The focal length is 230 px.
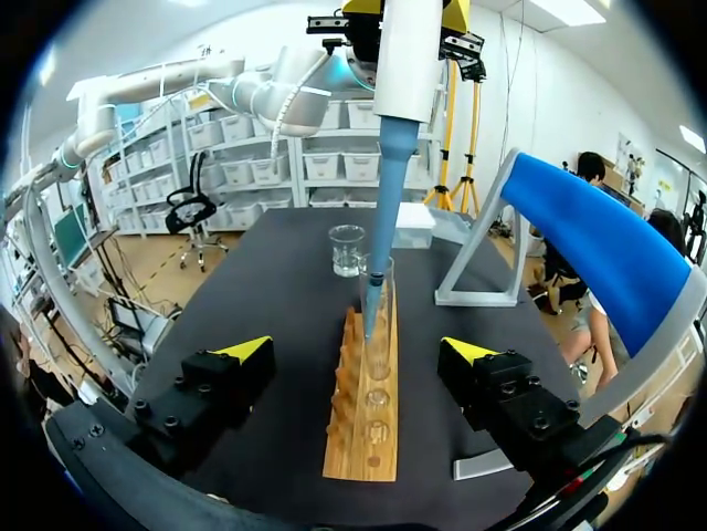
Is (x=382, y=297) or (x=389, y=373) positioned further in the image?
(x=389, y=373)

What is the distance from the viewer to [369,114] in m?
1.499

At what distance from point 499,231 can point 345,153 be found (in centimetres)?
182.8

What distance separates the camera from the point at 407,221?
508 mm

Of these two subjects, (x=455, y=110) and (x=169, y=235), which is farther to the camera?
(x=169, y=235)

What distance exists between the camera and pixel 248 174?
1775 millimetres

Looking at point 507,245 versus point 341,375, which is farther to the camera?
point 507,245

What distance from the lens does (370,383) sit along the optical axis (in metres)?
0.186

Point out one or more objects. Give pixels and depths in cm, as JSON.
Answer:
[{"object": "wooden rack", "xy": [363, 437], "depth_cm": 14.3}, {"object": "test tube", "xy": [381, 354], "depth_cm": 17.2}]

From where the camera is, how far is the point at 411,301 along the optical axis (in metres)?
0.391

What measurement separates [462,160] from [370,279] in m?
2.385

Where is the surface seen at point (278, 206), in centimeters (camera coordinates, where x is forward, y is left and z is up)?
(198.8, 71.2, 46.9)

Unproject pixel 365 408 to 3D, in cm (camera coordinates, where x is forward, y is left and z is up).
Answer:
(16.5, -0.6, -12.5)

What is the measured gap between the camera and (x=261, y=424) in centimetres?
20.9

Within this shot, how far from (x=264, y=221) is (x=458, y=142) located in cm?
206.9

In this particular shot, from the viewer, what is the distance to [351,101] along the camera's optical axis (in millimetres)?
1435

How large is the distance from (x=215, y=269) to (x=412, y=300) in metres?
0.431

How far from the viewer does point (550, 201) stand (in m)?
0.162
